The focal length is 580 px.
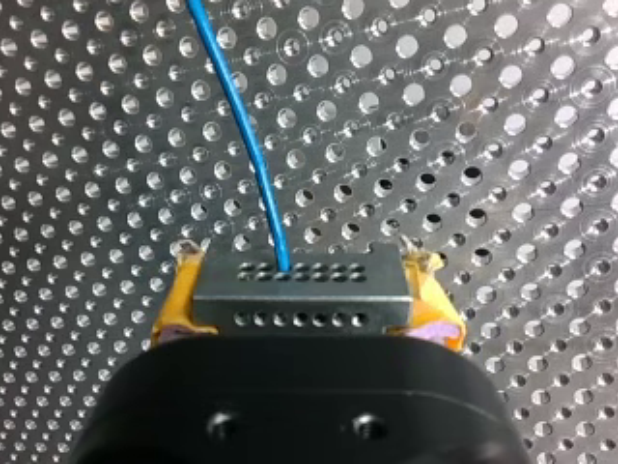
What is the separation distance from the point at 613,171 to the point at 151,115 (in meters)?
0.227

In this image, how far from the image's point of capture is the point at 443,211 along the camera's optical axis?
300mm

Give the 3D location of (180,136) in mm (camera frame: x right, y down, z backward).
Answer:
(-67, -50, -305)

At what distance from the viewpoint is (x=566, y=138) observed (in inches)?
10.69

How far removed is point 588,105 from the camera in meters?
0.264

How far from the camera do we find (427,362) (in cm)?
8.4

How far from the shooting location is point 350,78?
28.6cm

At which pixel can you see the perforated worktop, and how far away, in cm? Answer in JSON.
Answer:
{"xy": [551, 194], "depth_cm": 28.3}

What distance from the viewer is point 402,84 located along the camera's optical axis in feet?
0.927

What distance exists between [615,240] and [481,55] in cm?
11.0

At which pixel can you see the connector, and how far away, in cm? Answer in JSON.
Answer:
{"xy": [298, 302], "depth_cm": 11.0}

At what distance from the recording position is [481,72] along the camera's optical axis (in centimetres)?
27.1

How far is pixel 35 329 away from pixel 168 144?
0.170 m

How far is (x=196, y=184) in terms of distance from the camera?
31.3 centimetres

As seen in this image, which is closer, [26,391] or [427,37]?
[427,37]

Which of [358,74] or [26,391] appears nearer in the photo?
[358,74]

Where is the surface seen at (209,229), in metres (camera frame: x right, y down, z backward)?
(-0.055, -0.002, -0.321)

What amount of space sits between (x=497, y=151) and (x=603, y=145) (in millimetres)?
46

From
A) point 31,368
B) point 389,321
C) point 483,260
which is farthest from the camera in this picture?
point 31,368
